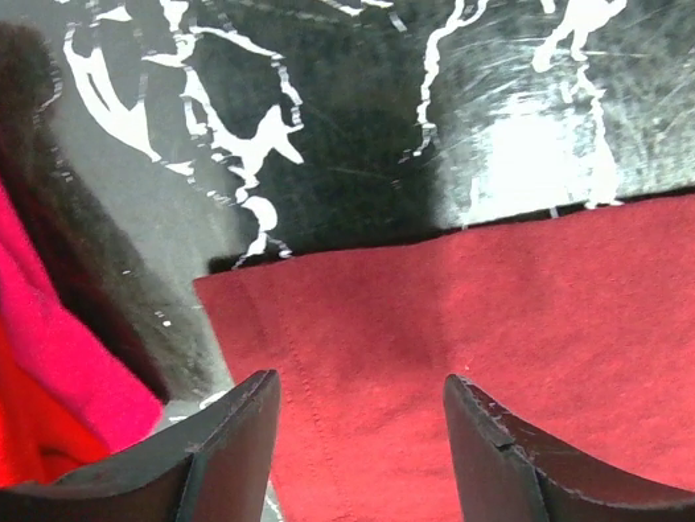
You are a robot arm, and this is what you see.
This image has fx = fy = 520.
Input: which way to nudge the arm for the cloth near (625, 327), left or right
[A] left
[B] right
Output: [B] right
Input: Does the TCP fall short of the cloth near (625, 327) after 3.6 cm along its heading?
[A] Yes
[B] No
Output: [B] No
